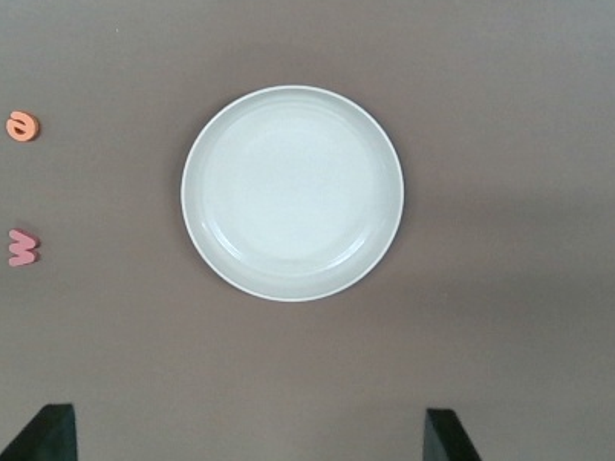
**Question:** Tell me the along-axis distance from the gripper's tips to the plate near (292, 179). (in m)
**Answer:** Around 0.390 m

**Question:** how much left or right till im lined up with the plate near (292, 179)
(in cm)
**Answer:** Right 1.3 cm

